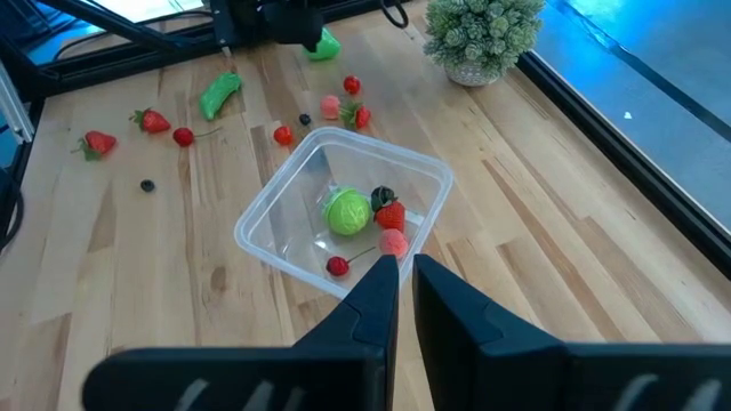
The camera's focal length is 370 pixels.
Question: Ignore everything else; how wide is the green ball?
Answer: 4.8 cm

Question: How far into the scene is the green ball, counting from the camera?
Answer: 38.8 cm

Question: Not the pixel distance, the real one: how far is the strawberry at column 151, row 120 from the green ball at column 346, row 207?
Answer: 34.7 cm

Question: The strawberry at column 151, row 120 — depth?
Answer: 53.0 cm

